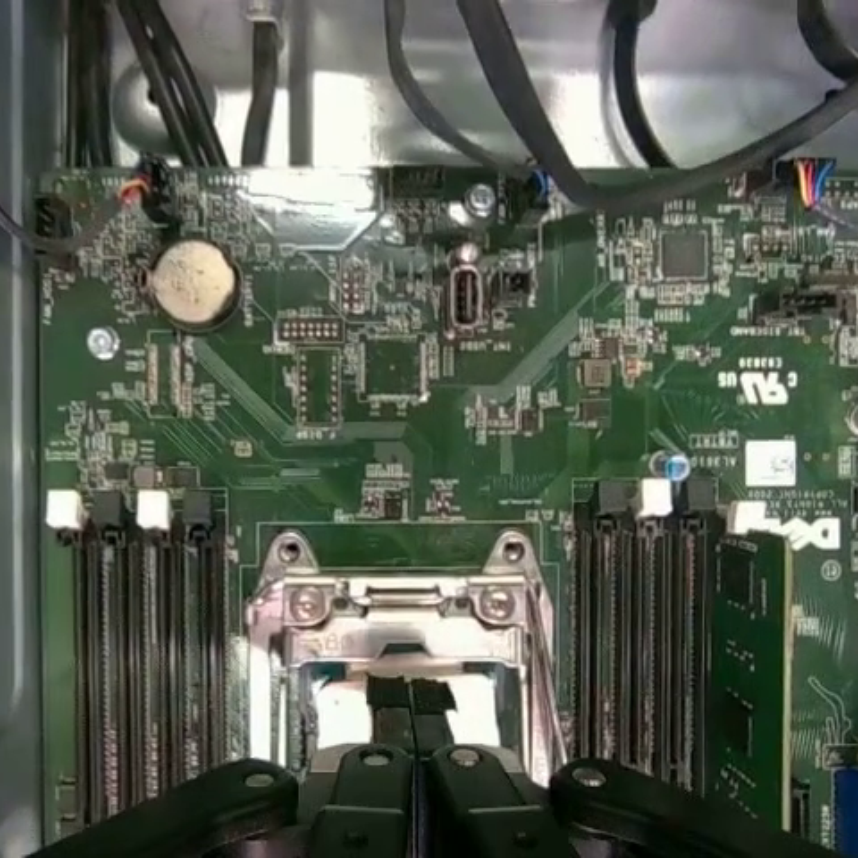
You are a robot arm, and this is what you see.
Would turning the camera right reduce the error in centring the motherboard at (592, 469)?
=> yes
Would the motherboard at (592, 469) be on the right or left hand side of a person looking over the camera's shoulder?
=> right
